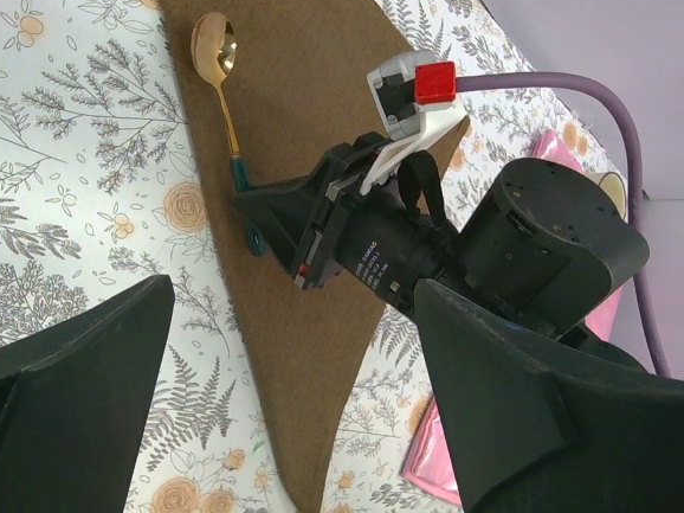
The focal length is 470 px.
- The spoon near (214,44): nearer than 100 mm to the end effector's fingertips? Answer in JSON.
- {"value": false}
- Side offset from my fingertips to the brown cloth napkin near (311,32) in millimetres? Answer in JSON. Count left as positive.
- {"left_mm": -13}
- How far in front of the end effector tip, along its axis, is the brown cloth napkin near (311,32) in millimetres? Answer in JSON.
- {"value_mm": 318}
